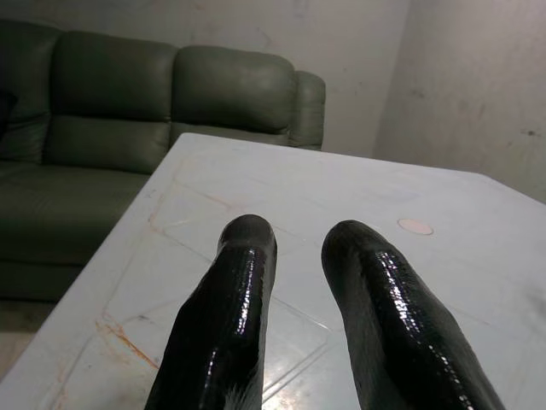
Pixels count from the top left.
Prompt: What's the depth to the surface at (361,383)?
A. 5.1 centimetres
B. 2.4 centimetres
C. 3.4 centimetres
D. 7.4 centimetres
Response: D. 7.4 centimetres

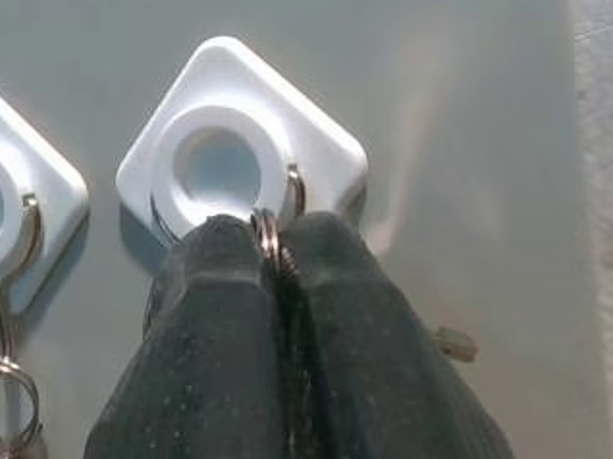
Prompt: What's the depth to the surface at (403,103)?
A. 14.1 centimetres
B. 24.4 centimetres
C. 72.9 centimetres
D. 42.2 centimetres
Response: A. 14.1 centimetres

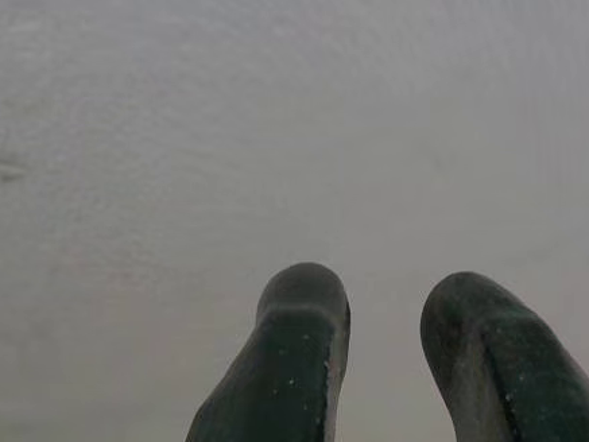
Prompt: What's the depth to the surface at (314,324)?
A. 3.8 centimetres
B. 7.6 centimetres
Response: B. 7.6 centimetres

